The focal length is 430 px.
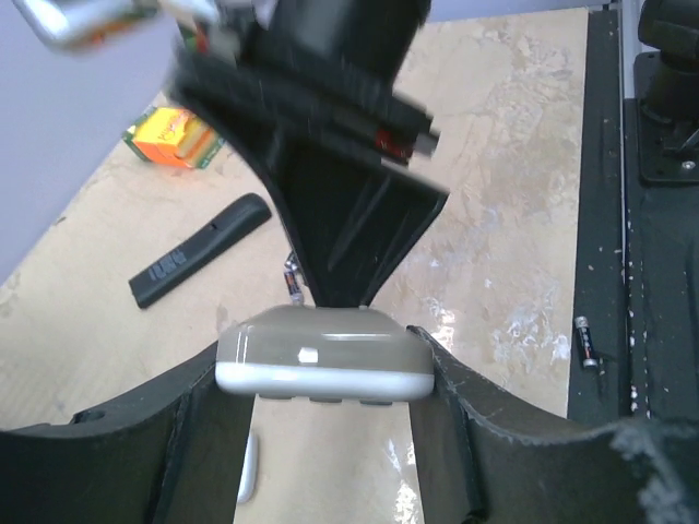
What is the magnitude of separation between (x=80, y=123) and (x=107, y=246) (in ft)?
0.776

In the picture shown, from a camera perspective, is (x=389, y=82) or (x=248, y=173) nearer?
(x=389, y=82)

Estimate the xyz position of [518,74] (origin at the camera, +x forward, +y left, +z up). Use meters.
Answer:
(0.534, -0.205, 0.241)

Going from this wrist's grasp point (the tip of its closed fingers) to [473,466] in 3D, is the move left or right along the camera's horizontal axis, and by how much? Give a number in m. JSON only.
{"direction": "right", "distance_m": 0.027}

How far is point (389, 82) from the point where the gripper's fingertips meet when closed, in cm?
10.2

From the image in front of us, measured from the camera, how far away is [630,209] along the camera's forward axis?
1.257 ft

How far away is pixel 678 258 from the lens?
13.50 inches

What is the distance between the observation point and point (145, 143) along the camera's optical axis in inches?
23.53

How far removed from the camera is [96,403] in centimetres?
42.1

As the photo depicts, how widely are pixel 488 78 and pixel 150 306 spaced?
499 mm

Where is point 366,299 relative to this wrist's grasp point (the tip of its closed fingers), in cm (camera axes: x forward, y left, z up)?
(4.3, -1.3, 0.9)

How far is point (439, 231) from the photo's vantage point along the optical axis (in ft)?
1.401

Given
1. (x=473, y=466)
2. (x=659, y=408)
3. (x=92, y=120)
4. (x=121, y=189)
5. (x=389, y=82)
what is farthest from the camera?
(x=92, y=120)

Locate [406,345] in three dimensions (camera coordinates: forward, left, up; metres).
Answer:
(0.089, -0.011, -0.017)

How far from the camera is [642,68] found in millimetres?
466

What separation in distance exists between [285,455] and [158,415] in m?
0.298

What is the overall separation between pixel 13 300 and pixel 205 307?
301 millimetres

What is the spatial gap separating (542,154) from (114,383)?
0.504 m

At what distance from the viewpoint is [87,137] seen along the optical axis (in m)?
0.667

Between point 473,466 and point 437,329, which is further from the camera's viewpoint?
point 437,329

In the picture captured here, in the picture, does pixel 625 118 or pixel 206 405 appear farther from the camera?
pixel 625 118

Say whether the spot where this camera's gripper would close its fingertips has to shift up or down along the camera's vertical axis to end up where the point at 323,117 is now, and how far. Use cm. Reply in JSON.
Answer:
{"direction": "up", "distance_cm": 7.5}

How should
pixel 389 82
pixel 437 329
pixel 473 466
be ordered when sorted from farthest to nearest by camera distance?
pixel 437 329 > pixel 389 82 > pixel 473 466

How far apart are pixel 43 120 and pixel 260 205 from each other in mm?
381

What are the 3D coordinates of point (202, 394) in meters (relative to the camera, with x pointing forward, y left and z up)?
(0.090, 0.033, -0.028)

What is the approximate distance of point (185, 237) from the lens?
0.526m

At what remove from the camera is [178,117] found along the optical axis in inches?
23.68
